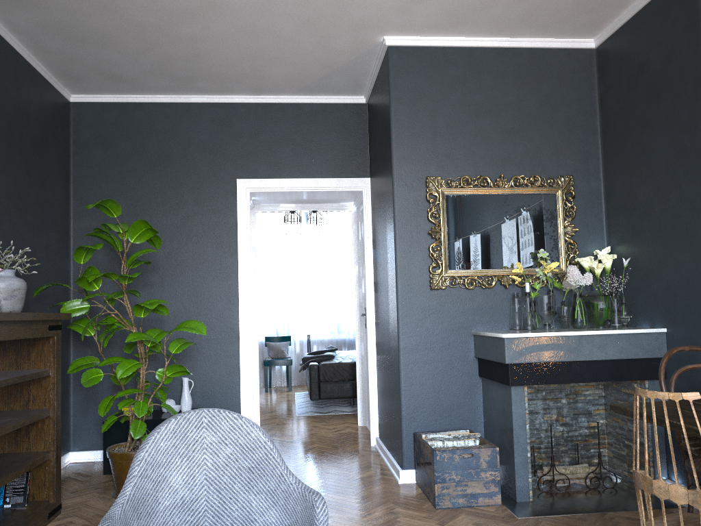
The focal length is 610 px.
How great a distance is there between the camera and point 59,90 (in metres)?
4.83

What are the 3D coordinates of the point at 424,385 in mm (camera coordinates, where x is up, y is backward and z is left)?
(-754, -4046, -495)

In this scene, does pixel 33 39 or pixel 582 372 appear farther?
pixel 33 39

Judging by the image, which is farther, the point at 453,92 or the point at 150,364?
the point at 150,364

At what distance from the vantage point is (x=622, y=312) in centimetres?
381

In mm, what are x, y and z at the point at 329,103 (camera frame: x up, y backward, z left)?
(1474, -5279, 182)

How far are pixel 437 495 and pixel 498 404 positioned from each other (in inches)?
27.8

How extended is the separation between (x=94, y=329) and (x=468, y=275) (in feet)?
8.43

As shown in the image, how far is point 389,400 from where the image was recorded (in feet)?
14.7

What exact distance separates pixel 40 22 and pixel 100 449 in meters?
3.19

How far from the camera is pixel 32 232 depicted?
14.0ft

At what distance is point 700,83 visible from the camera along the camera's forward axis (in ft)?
10.6

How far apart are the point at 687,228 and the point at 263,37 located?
291cm

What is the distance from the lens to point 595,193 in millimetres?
4260

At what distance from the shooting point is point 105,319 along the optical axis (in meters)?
4.03

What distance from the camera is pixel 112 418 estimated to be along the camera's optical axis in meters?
3.84

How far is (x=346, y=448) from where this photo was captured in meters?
5.02

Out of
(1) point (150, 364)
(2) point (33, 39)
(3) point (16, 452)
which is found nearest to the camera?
(3) point (16, 452)

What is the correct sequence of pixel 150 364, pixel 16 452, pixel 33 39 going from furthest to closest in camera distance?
pixel 150 364
pixel 33 39
pixel 16 452

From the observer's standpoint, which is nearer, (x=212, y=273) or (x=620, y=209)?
(x=620, y=209)

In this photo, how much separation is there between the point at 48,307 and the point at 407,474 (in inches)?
113

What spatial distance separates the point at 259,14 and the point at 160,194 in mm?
1908

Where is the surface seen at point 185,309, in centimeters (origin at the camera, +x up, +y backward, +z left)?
(-30, -504, 137)
